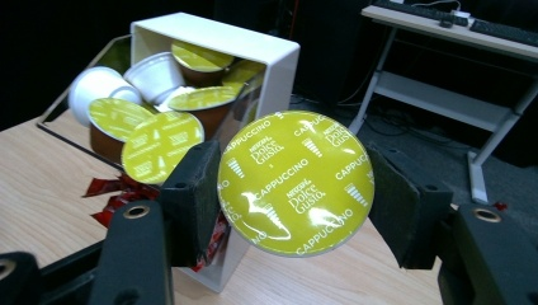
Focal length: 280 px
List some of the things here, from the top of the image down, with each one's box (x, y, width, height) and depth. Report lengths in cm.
1. white desk: [349, 6, 189, 197], 150.9 cm
2. white box: [131, 13, 168, 279], 21.8 cm
3. black keyboard: [469, 19, 69, 28], 115.3 cm
4. red candy wrapper: [82, 173, 146, 99], 26.8 cm

